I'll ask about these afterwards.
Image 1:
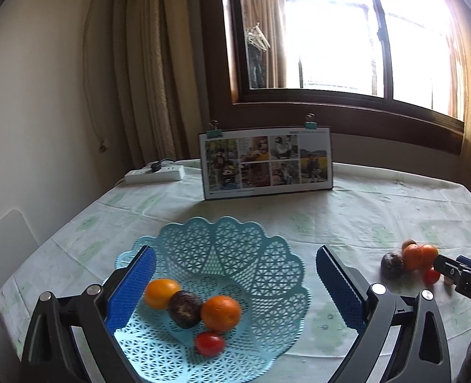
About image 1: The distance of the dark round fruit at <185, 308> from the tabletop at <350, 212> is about 0.329 m.
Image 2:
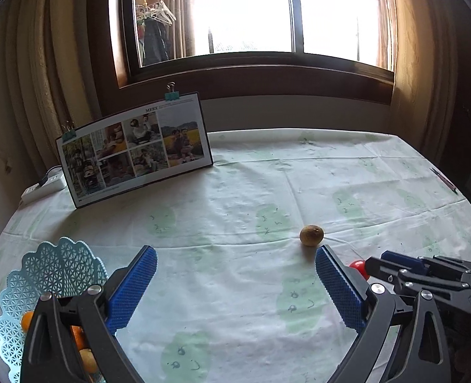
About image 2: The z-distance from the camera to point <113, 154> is 0.309 m.
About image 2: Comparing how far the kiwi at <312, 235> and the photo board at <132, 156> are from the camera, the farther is the photo board.
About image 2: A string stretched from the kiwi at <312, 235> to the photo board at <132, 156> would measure 0.316 m.
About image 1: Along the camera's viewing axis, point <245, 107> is 0.801 m out.
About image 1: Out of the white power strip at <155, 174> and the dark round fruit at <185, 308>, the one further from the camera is the white power strip.
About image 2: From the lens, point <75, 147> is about 0.276 m away.
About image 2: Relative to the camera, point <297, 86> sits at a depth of 0.648 m.
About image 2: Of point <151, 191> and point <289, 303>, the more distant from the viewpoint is point <151, 191>.
